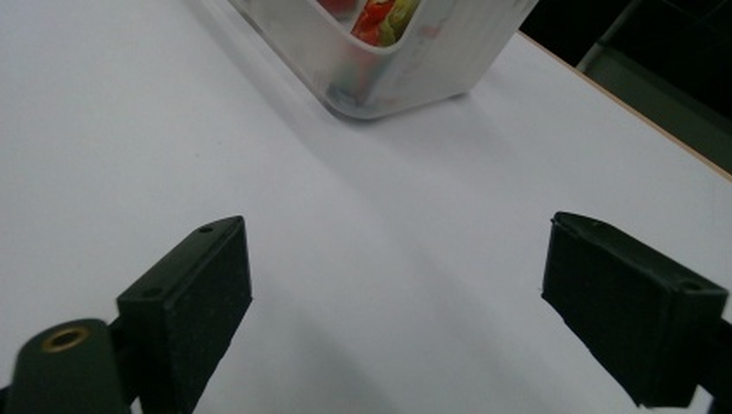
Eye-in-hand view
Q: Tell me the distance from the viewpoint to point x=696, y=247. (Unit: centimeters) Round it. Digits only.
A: 24
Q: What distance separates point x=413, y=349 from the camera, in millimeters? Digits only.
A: 146
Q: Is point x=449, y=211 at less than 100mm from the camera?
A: No
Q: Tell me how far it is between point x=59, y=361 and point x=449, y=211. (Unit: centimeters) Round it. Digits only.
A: 17
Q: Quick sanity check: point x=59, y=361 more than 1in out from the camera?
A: Yes
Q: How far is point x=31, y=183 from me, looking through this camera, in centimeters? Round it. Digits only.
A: 14
